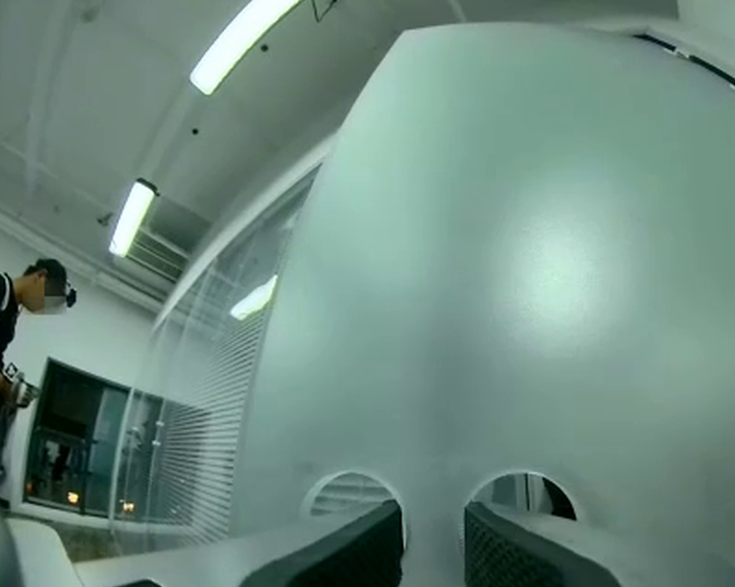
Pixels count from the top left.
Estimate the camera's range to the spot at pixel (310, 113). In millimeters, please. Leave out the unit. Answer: 2364
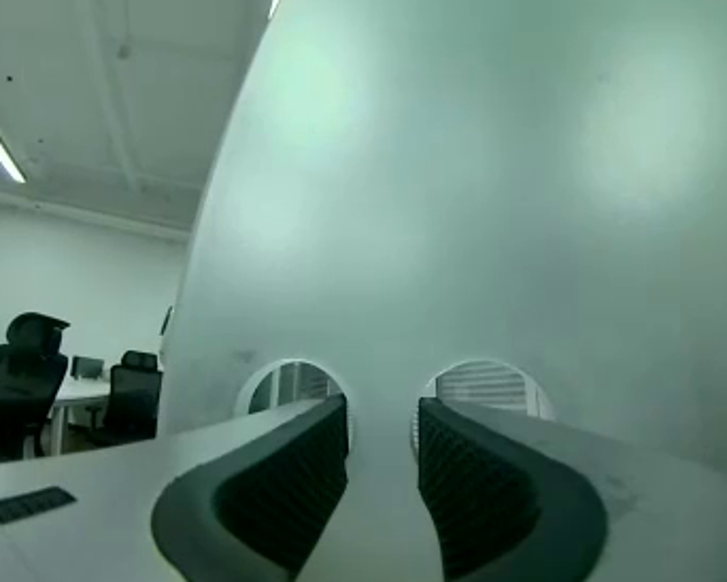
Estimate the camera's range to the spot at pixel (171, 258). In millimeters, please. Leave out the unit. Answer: 4368
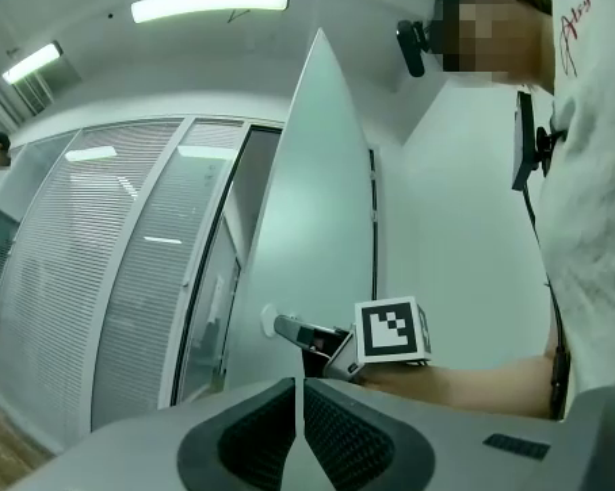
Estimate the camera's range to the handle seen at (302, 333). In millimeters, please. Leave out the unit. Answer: 238
